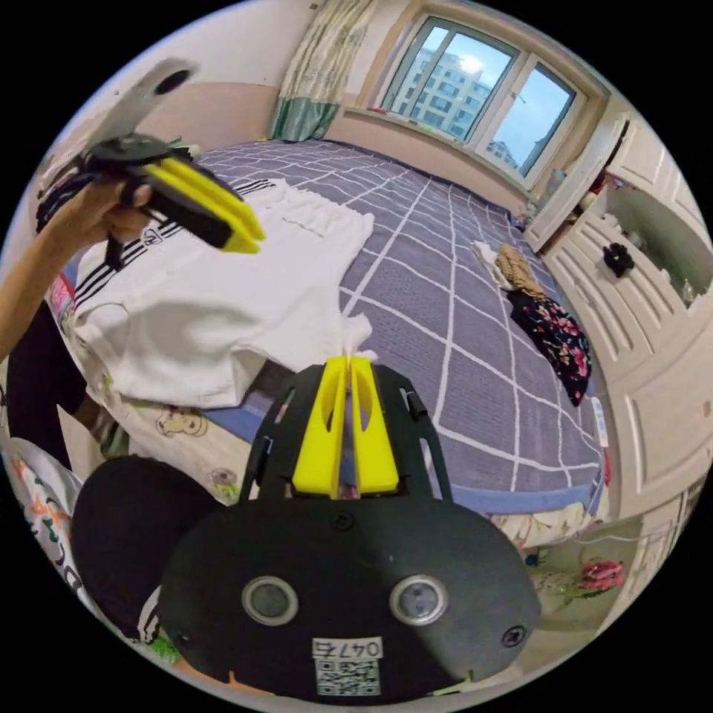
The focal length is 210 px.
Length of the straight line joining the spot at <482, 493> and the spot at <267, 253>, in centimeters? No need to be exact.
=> 53 cm
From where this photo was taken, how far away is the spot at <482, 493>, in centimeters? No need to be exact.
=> 24 cm
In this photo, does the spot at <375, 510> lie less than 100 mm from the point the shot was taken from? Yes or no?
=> yes
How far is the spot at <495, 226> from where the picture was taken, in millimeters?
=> 1132 mm
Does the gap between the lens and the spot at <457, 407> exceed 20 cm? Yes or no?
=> yes
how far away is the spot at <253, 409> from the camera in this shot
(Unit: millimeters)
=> 216 mm
